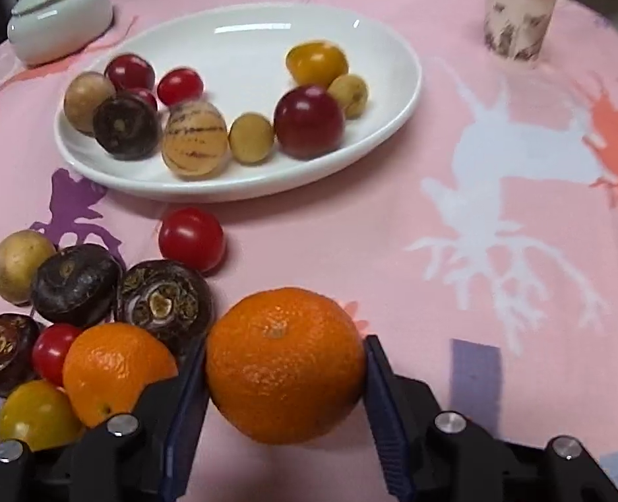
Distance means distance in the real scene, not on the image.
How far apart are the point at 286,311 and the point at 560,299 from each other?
143 millimetres

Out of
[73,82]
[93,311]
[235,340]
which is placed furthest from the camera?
[73,82]

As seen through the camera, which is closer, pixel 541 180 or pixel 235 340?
pixel 235 340

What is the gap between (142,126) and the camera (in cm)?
21.8

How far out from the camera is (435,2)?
383 millimetres

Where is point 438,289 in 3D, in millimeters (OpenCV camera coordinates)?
(60, 18, 180)

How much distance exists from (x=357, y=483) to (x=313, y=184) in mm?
154

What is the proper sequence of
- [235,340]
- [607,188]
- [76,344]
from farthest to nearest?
[607,188]
[76,344]
[235,340]

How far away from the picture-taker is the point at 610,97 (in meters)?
0.272

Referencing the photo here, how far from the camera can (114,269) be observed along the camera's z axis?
0.558 ft

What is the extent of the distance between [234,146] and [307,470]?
163mm

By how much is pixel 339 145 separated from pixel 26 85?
0.359m

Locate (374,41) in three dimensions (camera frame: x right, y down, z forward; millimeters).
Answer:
(53, -164, 285)

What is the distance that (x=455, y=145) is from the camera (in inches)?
9.42

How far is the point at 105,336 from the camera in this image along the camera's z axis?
0.130 metres

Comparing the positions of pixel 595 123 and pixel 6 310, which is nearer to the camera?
pixel 6 310

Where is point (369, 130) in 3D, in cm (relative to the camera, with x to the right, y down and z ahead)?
(3.7, -7.2, 23.5)

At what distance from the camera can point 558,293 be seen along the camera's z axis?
0.563 ft

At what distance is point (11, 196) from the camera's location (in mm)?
230

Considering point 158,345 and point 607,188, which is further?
point 607,188

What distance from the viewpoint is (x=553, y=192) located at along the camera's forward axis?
20.9cm

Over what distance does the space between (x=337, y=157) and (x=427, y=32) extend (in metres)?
0.245

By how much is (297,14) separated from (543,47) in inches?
10.03
